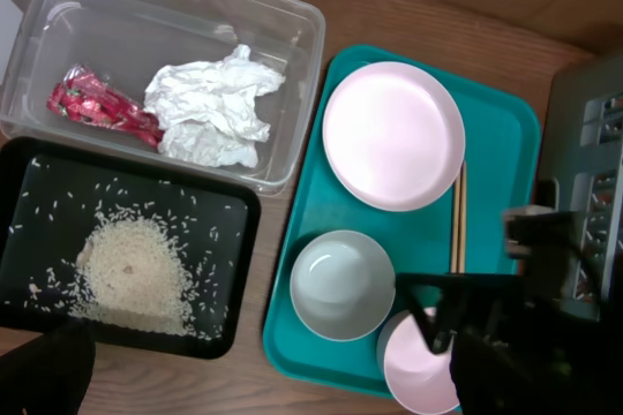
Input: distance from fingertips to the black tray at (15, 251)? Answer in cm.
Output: 41.2 cm
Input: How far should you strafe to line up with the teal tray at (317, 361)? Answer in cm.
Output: 5.2 cm to the right
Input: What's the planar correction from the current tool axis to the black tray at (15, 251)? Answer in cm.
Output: 27.8 cm to the left, 14.5 cm down
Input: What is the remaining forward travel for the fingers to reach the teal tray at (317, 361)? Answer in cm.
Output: 25.2 cm
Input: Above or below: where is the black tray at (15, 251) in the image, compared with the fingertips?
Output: above
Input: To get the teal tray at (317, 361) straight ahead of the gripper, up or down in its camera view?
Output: down
